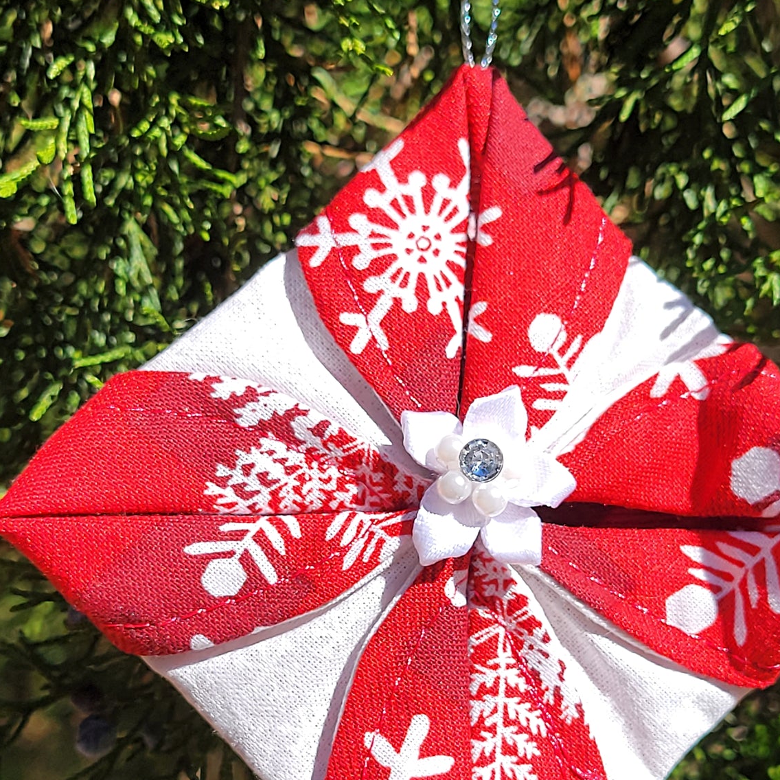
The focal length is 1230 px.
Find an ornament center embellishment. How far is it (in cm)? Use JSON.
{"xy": [483, 480], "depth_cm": 16.4}
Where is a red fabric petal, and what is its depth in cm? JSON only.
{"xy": [465, 771], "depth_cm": 17.1}
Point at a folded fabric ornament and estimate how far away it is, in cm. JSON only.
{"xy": [456, 524], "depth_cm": 16.7}
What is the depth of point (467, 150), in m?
0.18
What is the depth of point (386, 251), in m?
0.18
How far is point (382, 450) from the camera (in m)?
0.18
